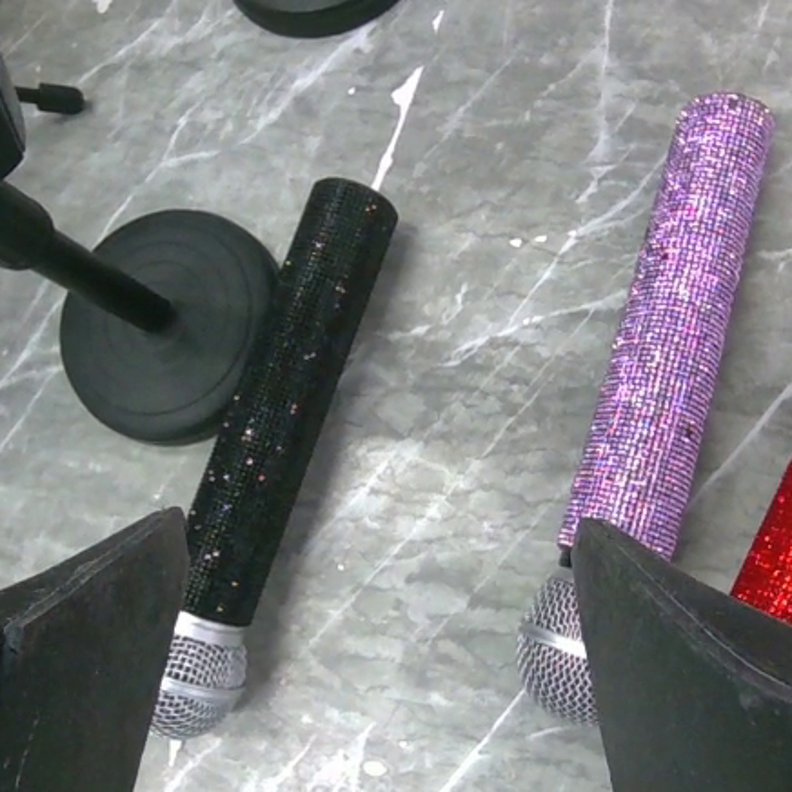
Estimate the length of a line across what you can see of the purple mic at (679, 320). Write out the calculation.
Physical size ~ 23.7 cm
Opposite edges: (558, 715), (749, 97)
Size in the image = sqrt((749 - 558)**2 + (715 - 97)**2) = 647 px
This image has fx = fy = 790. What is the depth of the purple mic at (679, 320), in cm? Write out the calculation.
Depth = focal length * physical size / size in the image = 790 * 23.7 / 647 = 28.9 cm
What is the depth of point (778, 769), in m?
0.067
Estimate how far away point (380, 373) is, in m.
0.344
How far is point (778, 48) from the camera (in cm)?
33.0
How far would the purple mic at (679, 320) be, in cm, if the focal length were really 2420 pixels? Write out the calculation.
Depth = focal length * physical size / size in the image = 2420 * 23.7 / 647 = 88.6 cm
